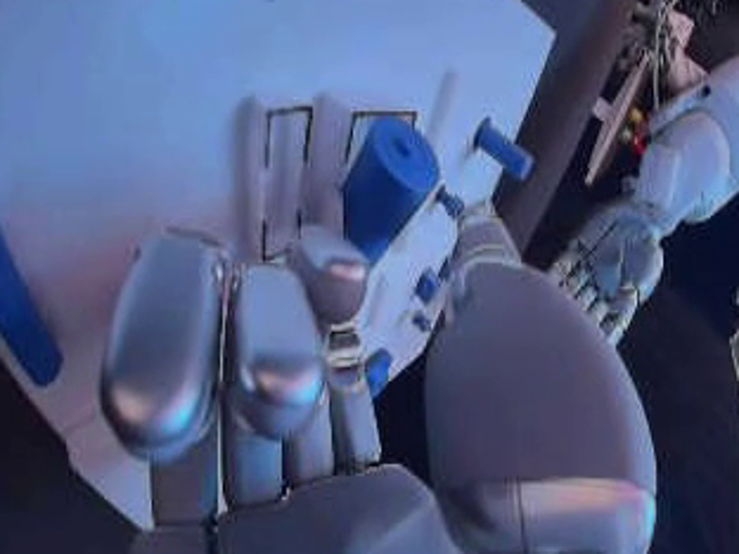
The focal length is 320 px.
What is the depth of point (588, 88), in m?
0.428
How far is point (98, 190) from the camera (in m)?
0.078
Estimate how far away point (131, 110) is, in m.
0.075
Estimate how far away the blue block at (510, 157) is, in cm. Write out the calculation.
True size ≈ 4.4 cm
Opposite edges: (479, 130), (529, 173)
Size in pixels = √((529 - 479)² + (173 - 130)²) = 66 px
Depth = focal length · true size / size in pixels = 320 · 4.4 / 66 = 21.3 cm
